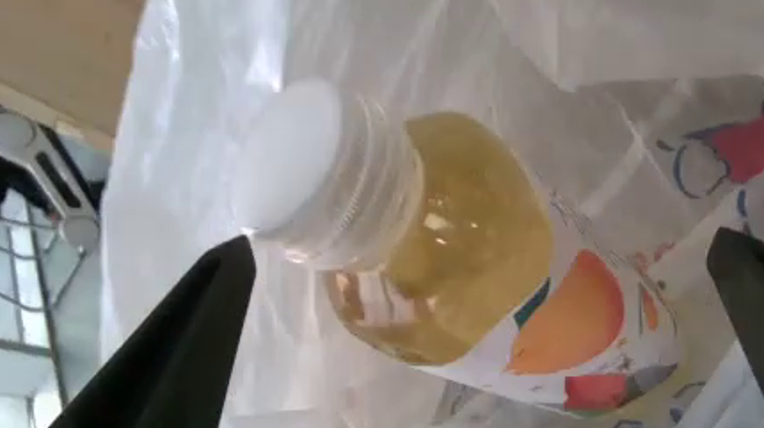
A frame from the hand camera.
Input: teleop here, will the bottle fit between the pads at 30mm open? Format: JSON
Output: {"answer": false}
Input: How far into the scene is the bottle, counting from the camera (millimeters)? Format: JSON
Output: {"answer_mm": 138}
